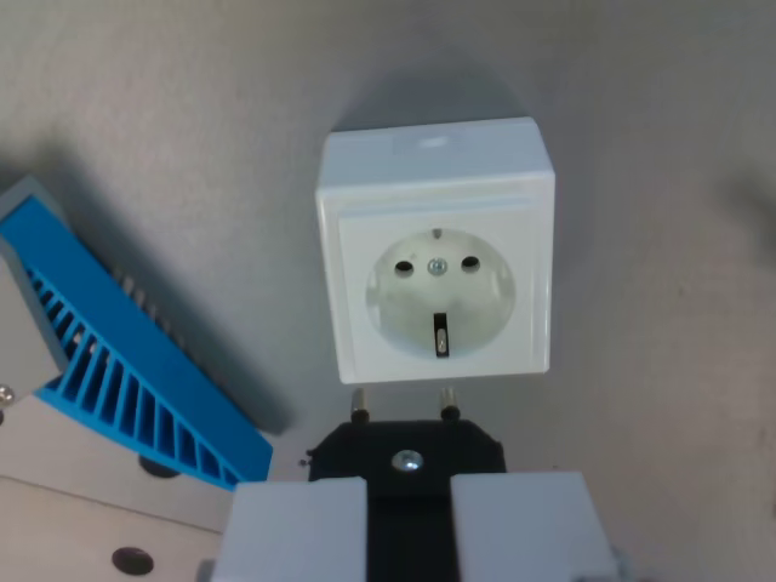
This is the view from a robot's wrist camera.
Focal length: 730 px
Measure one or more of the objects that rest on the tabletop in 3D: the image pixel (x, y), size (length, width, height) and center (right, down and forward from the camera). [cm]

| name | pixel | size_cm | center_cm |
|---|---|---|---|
| white power socket | [437, 240] | [6.1, 6.0, 5.1] | [1.5, -1.4, 21.7] |

